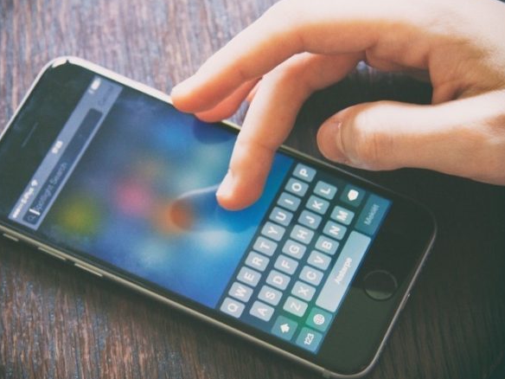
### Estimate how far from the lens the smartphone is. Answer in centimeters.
27.4 centimeters

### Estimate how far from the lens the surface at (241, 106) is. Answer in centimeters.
28.8 centimeters

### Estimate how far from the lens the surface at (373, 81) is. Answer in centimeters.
28.4 centimeters

